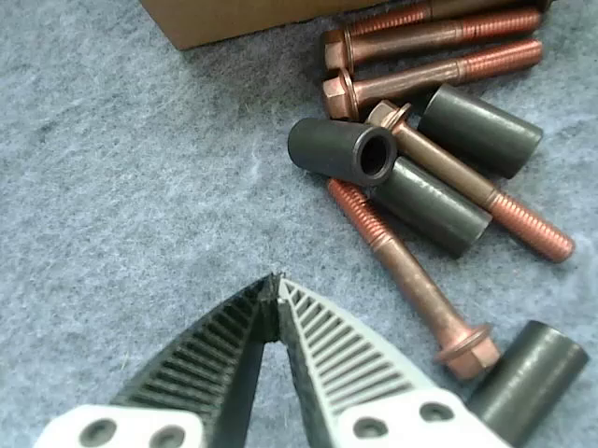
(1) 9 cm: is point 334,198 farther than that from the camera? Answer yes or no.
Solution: Yes
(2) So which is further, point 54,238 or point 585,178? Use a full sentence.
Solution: Out of point 54,238 and point 585,178, the one further from the camera is point 54,238.
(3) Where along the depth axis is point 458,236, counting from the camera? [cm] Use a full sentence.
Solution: Relative to the camera, point 458,236 sits at a depth of 12.6 cm.
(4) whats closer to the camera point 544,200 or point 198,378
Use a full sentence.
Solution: Of point 544,200 and point 198,378, nearest the camera position is point 198,378.
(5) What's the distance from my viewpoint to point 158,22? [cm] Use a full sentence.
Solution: Relative to the camera, point 158,22 sits at a depth of 15.0 cm.
